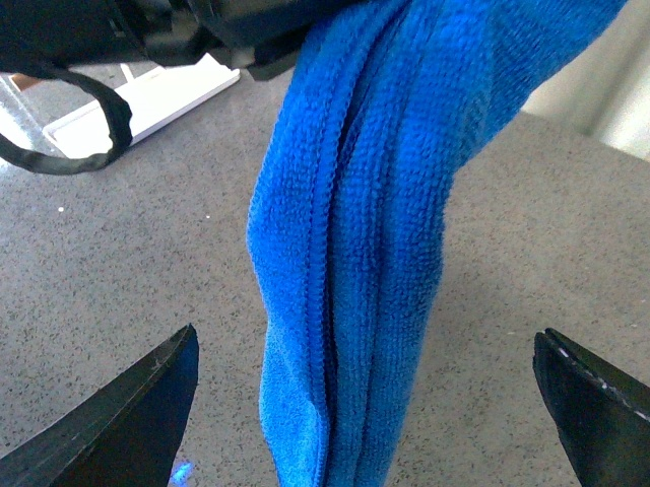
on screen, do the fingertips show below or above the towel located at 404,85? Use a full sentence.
The fingertips appear below the towel located at 404,85 in the photo.
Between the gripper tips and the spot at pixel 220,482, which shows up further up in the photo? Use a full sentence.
The gripper tips are further up in the photo.
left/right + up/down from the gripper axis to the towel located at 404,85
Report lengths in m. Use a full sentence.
The sideways and vertical offset from the gripper's axis to the towel located at 404,85 is 0.009 meters to the right and 0.057 meters up.
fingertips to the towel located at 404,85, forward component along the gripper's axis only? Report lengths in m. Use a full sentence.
Only counting the approach direction, the towel located at 404,85 is forward of the fingertip plane by 0.014 meters.
